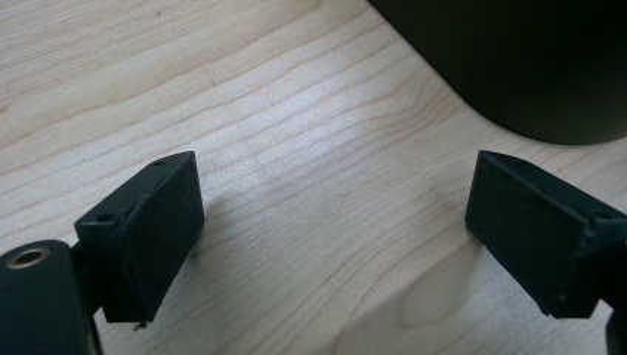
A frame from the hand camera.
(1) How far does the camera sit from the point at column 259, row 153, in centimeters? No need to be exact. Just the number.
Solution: 11
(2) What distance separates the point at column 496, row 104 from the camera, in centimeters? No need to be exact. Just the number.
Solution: 11
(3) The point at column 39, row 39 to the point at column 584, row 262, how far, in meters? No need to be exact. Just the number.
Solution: 0.19
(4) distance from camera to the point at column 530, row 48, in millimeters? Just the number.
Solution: 87
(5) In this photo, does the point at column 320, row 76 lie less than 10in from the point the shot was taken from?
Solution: yes
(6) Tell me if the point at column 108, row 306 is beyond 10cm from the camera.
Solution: no
